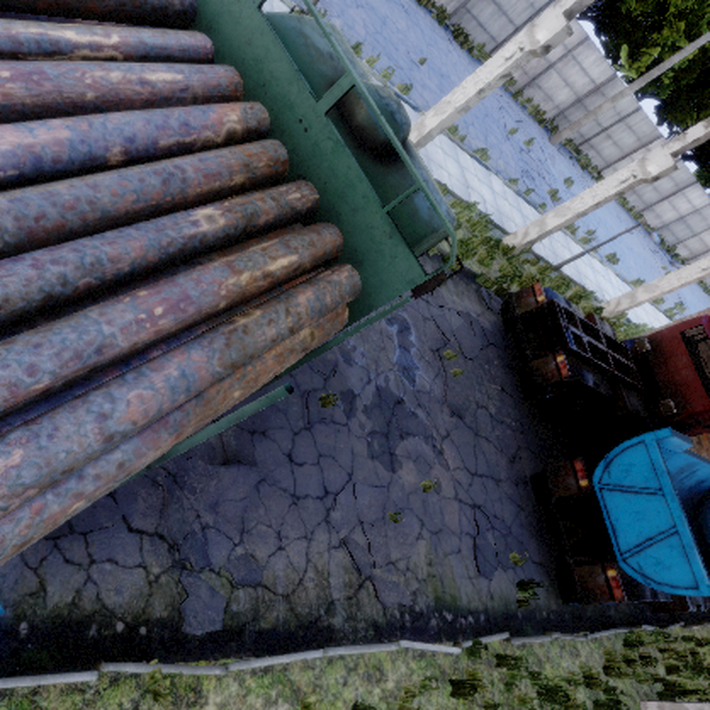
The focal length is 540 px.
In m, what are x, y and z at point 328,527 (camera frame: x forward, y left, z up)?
(8.14, 0.44, -2.58)

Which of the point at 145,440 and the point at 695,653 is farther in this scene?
the point at 695,653

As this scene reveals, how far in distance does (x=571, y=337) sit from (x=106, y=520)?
11990 millimetres

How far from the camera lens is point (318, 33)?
574 centimetres

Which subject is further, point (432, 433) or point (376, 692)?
point (432, 433)

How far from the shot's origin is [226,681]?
19.9ft

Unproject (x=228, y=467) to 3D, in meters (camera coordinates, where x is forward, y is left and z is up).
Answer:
(7.04, 1.71, -1.49)

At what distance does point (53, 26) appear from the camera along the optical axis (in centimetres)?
318

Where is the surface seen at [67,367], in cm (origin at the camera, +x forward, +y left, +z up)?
(244, 138, -6)

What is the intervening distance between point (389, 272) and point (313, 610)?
500 cm

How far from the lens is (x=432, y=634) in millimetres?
8878

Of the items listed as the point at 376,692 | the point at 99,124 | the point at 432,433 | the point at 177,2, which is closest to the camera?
the point at 99,124

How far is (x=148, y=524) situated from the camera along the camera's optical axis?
19.9 feet

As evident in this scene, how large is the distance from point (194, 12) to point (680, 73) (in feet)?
119

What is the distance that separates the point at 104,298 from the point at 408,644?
728cm

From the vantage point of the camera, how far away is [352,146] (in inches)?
209

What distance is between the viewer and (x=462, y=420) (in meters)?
12.2

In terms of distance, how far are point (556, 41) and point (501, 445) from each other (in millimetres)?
8635

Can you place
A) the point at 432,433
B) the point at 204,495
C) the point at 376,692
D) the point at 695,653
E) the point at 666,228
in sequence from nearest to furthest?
the point at 204,495
the point at 376,692
the point at 432,433
the point at 695,653
the point at 666,228

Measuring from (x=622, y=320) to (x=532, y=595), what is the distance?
702 inches

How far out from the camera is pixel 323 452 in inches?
342

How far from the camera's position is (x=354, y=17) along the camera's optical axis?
1742 centimetres

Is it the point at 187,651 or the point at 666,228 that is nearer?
the point at 187,651
